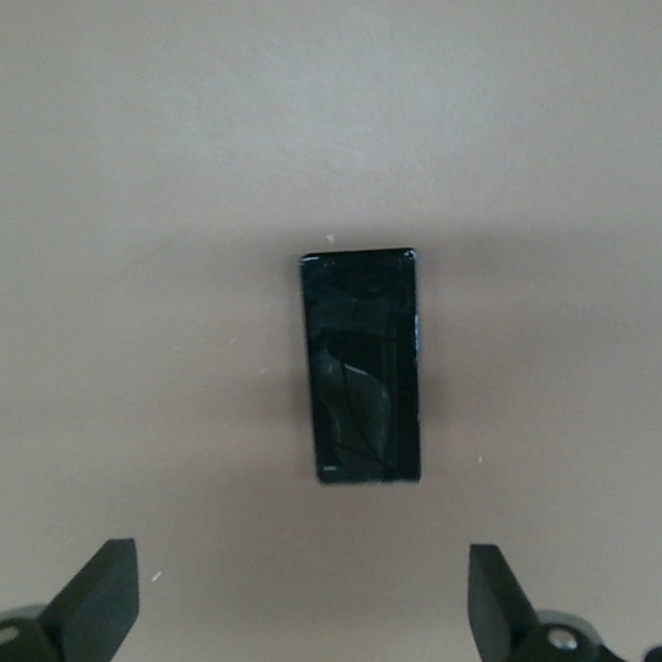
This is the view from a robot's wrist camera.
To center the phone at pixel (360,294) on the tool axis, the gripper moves 2.2 cm to the right and 7.3 cm up.
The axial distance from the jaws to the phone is 19.9 cm.
